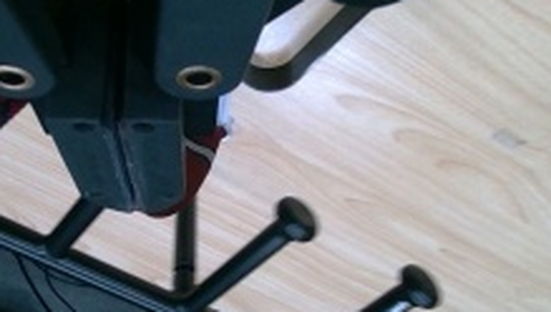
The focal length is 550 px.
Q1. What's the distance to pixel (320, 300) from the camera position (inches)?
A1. 19.3

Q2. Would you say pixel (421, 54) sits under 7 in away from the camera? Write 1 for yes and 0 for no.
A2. 0

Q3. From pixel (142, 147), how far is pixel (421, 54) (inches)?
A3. 10.7

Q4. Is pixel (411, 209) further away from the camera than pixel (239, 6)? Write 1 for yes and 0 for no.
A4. 1

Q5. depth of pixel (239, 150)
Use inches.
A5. 14.5

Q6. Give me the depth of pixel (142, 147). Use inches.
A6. 3.3

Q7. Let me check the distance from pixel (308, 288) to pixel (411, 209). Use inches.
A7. 4.7

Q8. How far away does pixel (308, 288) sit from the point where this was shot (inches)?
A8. 18.9

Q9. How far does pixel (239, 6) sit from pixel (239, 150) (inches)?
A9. 12.2

